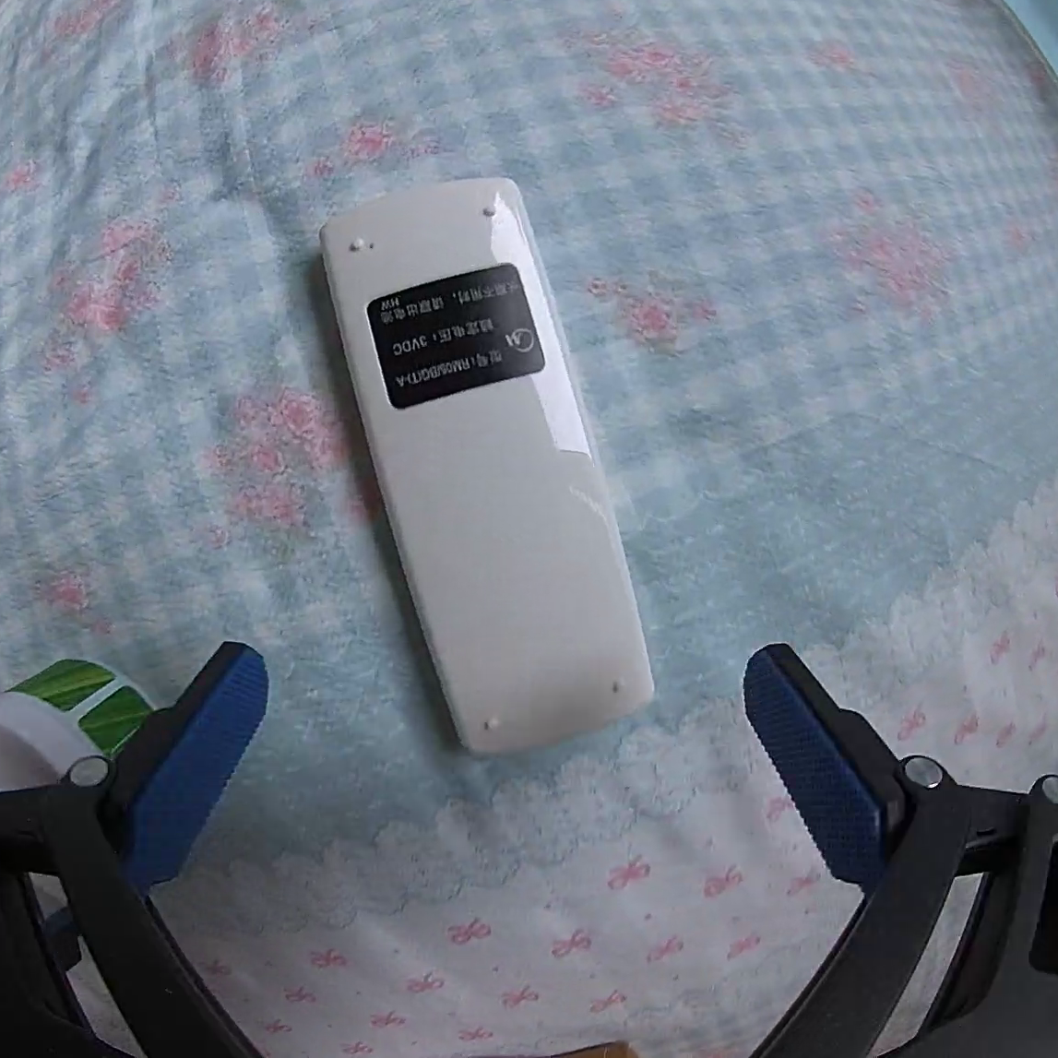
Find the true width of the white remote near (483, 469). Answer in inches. 2.1 in
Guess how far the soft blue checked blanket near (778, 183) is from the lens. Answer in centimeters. 14.5 cm
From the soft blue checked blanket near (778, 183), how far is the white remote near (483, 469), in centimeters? 13.0 cm
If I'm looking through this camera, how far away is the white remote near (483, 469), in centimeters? 13.5 cm
